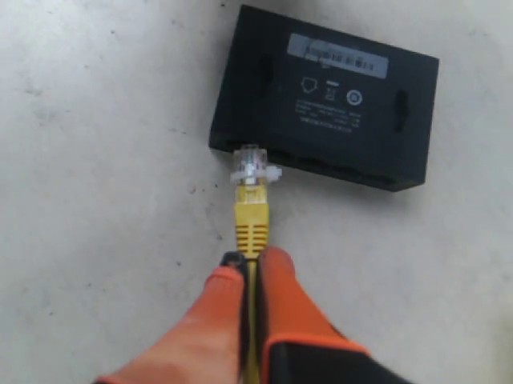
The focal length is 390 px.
Does the black network box at (325,95) have a width larger than 10 cm? Answer yes or no. no
Can u tell how long the black network box at (325,95) is
Report lengths in centimeters. 8.0
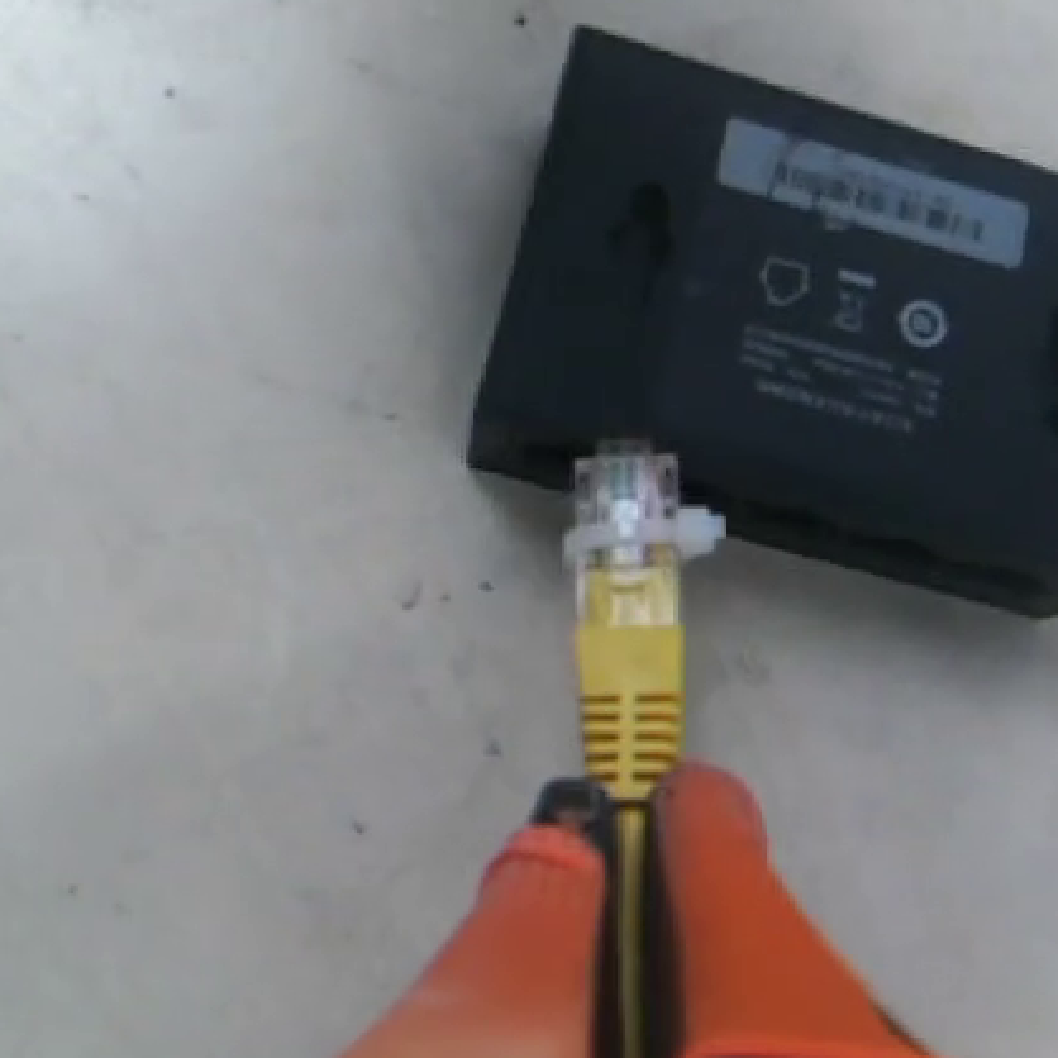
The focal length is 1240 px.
Can u tell how long the white label at (874,191) is
Report lengths in centimeters. 3.9
